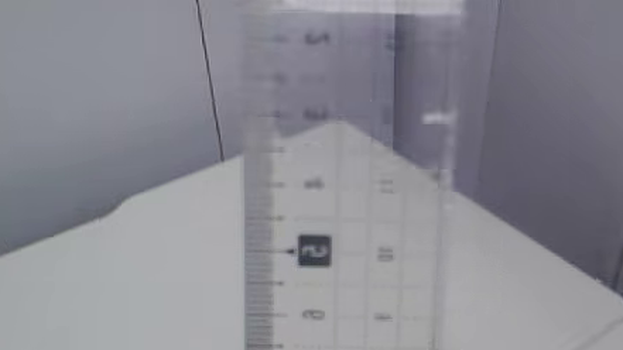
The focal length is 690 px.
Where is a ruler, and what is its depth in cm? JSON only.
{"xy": [345, 239], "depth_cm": 11.0}
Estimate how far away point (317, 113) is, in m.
0.10
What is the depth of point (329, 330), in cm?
11.5
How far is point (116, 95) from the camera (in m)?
1.09
